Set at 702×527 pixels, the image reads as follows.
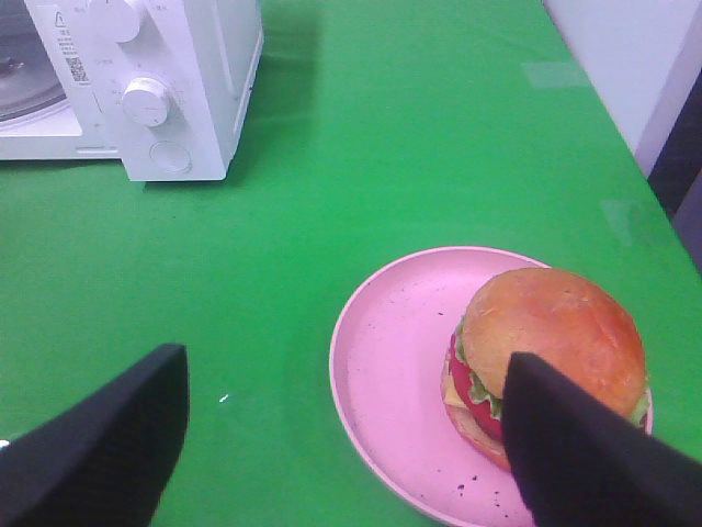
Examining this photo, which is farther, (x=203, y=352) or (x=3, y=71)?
(x=3, y=71)

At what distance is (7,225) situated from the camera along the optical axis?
50.9 cm

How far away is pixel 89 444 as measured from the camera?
0.080 metres

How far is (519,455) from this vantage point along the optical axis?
0.111 m

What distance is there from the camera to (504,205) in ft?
1.687

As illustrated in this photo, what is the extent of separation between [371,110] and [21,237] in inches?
14.50

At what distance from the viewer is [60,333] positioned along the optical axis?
431 millimetres

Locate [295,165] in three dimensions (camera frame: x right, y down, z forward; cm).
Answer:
(-5.7, -7.9, 55.4)

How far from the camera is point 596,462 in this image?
0.279 ft

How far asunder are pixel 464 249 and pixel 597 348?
0.538 feet

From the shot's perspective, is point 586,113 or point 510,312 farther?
point 586,113

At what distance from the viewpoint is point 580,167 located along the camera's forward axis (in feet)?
1.794

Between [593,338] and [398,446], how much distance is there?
143 mm

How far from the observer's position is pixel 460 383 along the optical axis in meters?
0.346

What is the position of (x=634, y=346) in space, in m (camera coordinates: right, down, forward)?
(0.153, 0.056, 0.299)

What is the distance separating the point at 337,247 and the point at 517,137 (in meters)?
0.239

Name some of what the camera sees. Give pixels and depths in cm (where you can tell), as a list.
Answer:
- pink plate (396, 373): 39.7 cm
- burger (545, 358)

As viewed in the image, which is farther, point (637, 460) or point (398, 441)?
point (398, 441)
